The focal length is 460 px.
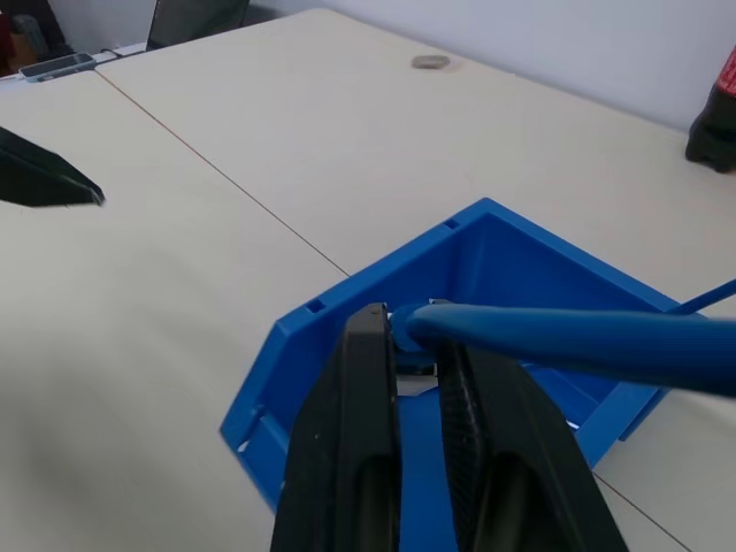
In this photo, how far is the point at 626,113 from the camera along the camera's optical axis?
0.56 meters

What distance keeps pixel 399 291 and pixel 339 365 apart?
0.15 metres

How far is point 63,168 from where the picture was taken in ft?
0.54

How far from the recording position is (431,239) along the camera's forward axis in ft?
0.74

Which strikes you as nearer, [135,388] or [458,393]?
[458,393]

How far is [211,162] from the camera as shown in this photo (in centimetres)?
43.5

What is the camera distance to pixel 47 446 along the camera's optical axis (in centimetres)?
23.3

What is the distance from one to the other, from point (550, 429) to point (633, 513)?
7.64 inches

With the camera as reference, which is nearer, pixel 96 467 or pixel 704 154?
pixel 96 467

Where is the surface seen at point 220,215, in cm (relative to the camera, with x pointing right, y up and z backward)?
(-11.8, 5.0, -37.4)

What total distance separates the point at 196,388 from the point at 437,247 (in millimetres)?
157

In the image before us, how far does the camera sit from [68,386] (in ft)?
0.85

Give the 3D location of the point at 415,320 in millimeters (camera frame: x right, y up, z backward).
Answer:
(9, -8, -79)

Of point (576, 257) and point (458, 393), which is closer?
point (458, 393)

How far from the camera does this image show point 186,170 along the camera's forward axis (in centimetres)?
42.4

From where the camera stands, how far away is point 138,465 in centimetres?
22.6

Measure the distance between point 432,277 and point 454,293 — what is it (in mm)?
31

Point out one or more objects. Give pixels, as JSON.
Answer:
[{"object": "blue cable", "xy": [575, 339]}]
